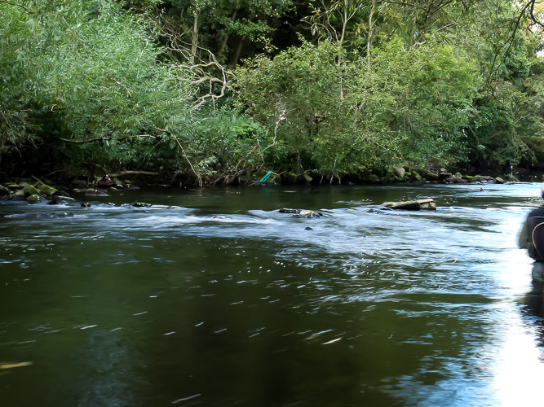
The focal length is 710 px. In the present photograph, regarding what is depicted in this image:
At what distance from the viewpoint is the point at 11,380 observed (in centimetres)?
543

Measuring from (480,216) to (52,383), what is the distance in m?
15.9

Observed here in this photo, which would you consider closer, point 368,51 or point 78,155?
point 78,155

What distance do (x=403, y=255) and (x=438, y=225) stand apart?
207 inches

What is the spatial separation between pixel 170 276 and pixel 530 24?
5713 millimetres

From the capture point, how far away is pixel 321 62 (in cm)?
3184

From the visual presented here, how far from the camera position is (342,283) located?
9538mm

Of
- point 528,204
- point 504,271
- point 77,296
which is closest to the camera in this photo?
point 77,296

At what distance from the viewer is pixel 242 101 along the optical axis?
1362 inches

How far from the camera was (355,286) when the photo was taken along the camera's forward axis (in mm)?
9376

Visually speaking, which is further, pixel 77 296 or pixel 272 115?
pixel 272 115

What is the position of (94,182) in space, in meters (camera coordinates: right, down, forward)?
(-7.14, -0.84, 29.57)

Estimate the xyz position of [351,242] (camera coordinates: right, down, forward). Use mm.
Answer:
(1573, 762, 13922)

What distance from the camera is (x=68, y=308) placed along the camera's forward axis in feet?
26.0

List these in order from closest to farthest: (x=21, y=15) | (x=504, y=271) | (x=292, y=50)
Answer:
(x=504, y=271)
(x=21, y=15)
(x=292, y=50)

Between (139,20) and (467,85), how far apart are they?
19468 mm

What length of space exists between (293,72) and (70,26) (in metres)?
14.1

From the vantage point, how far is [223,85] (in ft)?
115

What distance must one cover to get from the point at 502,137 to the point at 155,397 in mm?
50301

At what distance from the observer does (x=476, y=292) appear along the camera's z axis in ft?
29.2

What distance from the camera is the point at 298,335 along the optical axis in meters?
6.79

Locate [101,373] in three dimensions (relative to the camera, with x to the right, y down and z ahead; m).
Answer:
(-1.30, 1.30, 5.59)

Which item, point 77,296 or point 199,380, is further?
point 77,296
